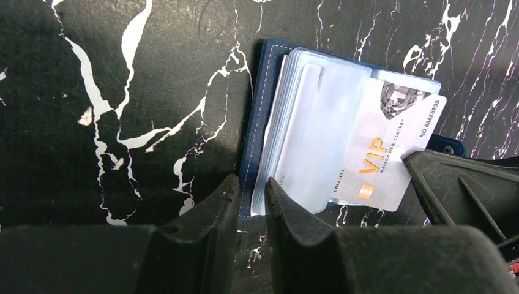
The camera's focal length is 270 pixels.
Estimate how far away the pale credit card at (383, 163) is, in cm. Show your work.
Physical size ≈ 8.4 cm
Edge pixels: (370, 206), (408, 87)
Size in pixels = √((408 - 370)² + (206 - 87)²) = 125 px
Depth = focal length · physical size / size in pixels = 270 · 8.4 / 125 = 18.1 cm
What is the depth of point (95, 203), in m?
0.116
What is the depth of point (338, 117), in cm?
15.8
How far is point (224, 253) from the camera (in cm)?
9.4
